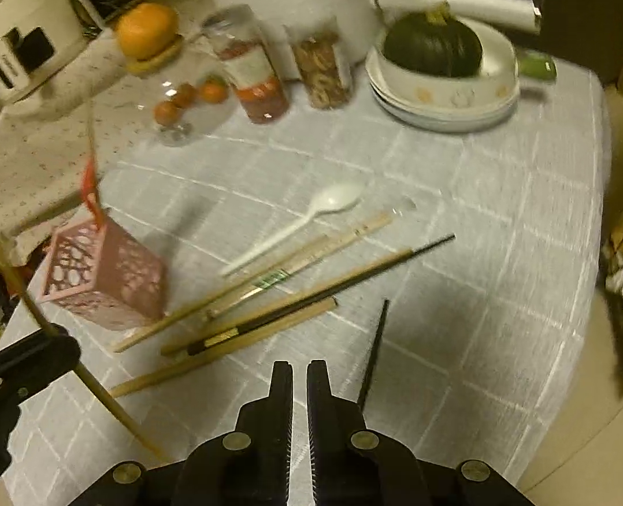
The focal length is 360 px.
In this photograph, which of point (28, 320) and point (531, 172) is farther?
point (28, 320)

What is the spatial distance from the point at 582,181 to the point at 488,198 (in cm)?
11.2

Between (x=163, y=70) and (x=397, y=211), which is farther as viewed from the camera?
(x=163, y=70)

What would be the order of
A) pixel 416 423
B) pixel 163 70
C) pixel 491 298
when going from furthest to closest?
pixel 163 70
pixel 491 298
pixel 416 423

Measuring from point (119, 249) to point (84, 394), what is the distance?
0.17 meters

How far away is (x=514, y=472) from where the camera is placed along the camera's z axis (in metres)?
0.18

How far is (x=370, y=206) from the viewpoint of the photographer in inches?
12.69

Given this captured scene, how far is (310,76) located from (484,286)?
0.29 meters

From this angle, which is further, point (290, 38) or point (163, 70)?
point (163, 70)

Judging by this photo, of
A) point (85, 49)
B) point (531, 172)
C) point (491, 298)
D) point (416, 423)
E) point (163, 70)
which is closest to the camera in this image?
point (416, 423)

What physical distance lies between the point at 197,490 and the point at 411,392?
8.23 inches

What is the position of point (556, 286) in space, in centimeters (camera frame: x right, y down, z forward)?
(20.1, 2.3, 24.0)

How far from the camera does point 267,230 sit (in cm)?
33.9

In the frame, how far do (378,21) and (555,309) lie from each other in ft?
1.35

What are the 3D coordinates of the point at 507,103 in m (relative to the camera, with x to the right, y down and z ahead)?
(0.198, -0.155, 0.299)

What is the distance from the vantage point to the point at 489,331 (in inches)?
9.50

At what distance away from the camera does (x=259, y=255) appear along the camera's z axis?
0.33 metres

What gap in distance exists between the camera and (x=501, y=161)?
0.31 m

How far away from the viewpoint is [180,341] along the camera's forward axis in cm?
30.0

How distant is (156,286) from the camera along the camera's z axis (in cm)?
32.4

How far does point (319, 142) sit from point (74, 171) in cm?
55.9

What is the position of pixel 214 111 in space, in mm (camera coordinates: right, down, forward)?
(-136, -204, 470)

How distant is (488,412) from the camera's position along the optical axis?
0.699ft
